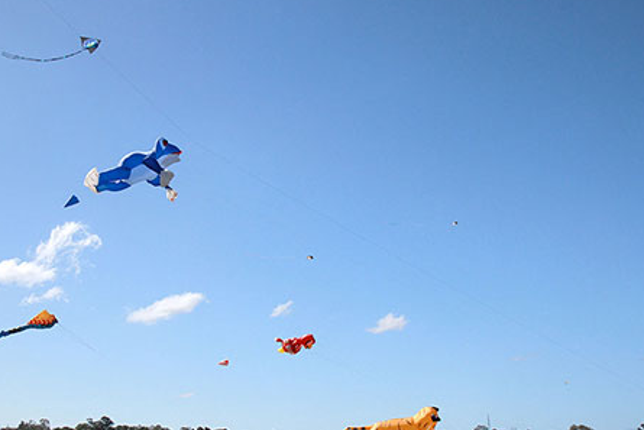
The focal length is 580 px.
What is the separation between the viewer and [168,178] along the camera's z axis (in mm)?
18042

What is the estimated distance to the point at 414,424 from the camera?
82.7ft

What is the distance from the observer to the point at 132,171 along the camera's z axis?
17781 millimetres

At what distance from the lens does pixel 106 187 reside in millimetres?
17539

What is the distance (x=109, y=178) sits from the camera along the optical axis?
1753 centimetres
